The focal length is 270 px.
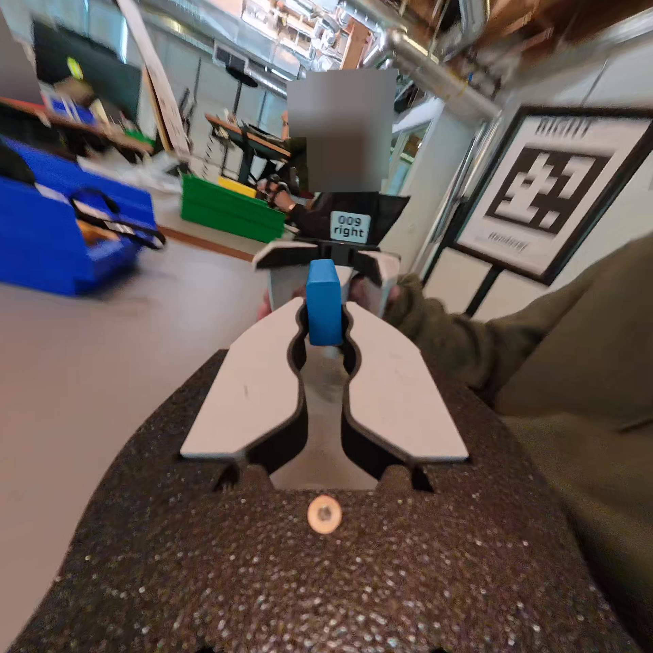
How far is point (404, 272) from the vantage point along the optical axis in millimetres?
4256

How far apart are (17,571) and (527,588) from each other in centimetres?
19.3

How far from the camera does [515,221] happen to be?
0.58m

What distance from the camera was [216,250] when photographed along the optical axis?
2.102 feet

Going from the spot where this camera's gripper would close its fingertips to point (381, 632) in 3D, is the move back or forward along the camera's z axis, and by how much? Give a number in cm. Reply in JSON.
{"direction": "back", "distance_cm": 10.6}

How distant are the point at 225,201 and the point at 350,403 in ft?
2.66

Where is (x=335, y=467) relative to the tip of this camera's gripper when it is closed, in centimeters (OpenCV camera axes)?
(0.7, 12.5, 7.9)

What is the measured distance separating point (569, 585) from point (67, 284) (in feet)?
1.32

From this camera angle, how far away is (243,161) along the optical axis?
256.9cm

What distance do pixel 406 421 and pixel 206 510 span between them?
4.8cm

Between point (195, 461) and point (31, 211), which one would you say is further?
point (31, 211)

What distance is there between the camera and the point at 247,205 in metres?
0.77

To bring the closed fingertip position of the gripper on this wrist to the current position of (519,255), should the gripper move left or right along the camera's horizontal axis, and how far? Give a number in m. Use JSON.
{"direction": "right", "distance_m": 0.405}

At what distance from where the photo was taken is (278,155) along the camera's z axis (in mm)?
2663

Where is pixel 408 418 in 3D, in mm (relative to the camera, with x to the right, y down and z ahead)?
(21, 24, 71)

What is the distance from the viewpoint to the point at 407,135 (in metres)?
4.49

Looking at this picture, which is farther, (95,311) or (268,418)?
(95,311)

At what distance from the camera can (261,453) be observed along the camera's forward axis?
65 millimetres

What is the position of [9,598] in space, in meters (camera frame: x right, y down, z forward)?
(-0.129, 0.110, 0.111)

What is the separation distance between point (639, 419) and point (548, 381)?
0.241 feet

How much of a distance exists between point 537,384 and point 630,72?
11.873 ft

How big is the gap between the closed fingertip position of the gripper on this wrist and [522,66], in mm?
4621

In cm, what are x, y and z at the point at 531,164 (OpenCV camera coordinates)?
(41.7, -32.9, 55.8)

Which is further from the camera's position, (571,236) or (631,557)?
(571,236)

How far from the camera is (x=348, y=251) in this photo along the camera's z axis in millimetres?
252

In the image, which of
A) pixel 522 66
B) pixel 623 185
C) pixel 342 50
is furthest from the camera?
pixel 342 50

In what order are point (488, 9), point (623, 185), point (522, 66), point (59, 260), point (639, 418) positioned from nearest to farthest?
point (639, 418) → point (59, 260) → point (623, 185) → point (488, 9) → point (522, 66)
